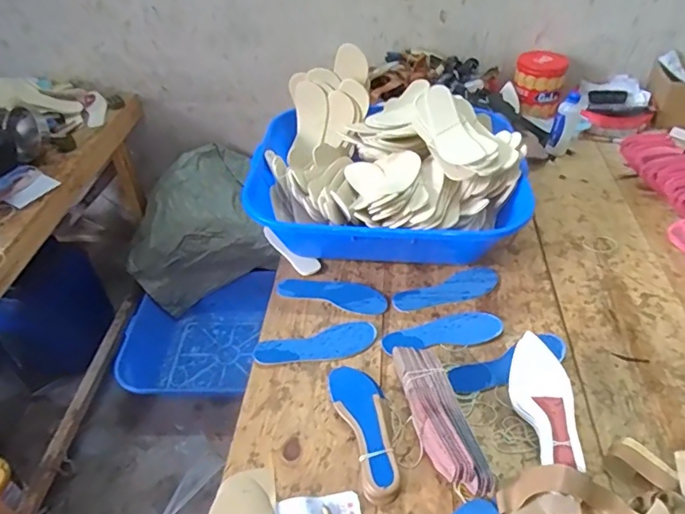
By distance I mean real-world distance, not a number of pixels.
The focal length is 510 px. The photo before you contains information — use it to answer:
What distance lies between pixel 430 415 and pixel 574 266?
56.6 cm

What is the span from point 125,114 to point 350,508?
5.425 ft

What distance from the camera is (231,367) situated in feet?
6.234

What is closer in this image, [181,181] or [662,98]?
[662,98]

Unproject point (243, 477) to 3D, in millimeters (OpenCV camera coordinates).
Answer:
(-158, 352, 823)

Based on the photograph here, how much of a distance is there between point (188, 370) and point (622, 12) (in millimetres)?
1881

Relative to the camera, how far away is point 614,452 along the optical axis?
814 mm

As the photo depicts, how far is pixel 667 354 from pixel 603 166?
0.667 m

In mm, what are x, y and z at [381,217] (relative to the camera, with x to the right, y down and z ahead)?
(79, -79, 1038)

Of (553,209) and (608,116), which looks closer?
(553,209)

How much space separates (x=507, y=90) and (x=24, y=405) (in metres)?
1.956

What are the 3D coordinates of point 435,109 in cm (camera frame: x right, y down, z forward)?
(21.2, -33.7, 116.9)

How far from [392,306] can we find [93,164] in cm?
119.2

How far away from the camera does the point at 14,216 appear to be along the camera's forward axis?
4.581 ft

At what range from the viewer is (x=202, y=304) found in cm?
202.7

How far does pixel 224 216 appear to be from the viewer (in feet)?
6.109

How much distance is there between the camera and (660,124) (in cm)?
159.2

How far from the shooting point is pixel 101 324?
2.013 metres

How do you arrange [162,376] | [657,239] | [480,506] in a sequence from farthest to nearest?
[162,376] > [657,239] > [480,506]

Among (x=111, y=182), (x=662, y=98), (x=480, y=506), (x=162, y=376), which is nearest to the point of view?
(x=480, y=506)

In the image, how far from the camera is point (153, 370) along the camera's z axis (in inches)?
72.46

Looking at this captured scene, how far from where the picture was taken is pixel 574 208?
1314mm

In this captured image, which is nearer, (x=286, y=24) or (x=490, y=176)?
(x=490, y=176)
